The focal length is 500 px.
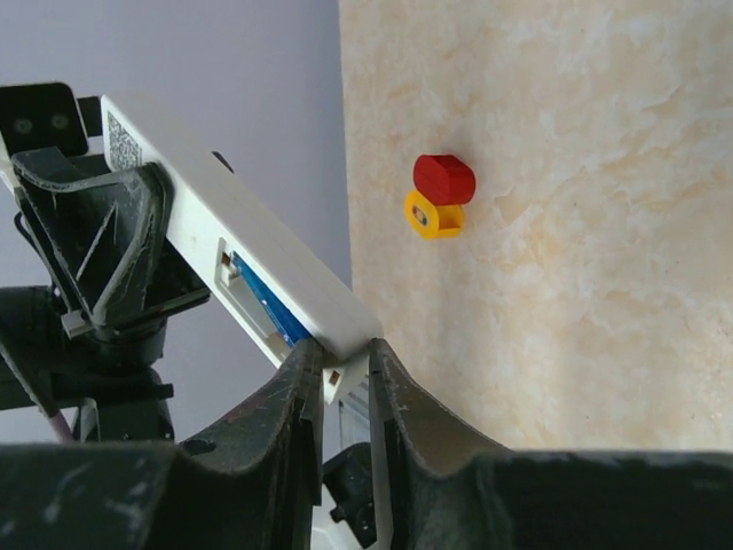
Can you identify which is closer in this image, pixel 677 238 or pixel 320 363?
pixel 320 363

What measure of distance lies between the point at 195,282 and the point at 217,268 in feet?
0.274

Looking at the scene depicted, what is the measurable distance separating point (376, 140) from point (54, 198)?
45.4 cm

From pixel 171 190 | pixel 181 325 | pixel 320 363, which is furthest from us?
pixel 181 325

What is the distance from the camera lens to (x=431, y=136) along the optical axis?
20.80 inches

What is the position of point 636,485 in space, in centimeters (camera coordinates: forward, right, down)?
(3.3, 1.8, 1.4)

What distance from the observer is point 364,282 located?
27.69 inches

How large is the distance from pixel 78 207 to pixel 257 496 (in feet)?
0.720

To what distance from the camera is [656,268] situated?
1.073ft

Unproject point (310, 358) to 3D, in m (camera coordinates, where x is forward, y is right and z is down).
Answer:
(0.121, -0.014, 0.020)

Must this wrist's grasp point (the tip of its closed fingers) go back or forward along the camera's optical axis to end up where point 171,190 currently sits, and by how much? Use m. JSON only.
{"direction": "forward", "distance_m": 0.025}

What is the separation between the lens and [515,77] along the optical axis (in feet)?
1.362

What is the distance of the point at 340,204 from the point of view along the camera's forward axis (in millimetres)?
779

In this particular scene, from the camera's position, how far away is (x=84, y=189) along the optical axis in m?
0.206

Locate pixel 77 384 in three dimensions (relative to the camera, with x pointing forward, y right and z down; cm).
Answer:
(30.3, -18.0, 6.8)

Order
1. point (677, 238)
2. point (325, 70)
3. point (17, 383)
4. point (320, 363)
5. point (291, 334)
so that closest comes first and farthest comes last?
point (320, 363) → point (291, 334) → point (17, 383) → point (677, 238) → point (325, 70)

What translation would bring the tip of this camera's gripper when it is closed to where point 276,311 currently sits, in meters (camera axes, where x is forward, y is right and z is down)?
(0.003, -0.022, -0.010)

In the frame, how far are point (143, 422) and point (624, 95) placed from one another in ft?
1.257

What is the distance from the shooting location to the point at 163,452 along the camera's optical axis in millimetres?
34

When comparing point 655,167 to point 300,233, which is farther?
point 300,233

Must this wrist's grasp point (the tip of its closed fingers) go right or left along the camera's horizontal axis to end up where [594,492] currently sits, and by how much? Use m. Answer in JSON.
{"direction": "right", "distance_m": 0.021}

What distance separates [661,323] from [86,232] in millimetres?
344

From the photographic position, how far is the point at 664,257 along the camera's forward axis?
321 mm

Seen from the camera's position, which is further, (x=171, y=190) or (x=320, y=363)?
(x=171, y=190)

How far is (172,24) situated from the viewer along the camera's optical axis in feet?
2.101

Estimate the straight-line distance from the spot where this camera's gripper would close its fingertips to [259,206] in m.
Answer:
0.056

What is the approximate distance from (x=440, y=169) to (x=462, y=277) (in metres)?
0.113
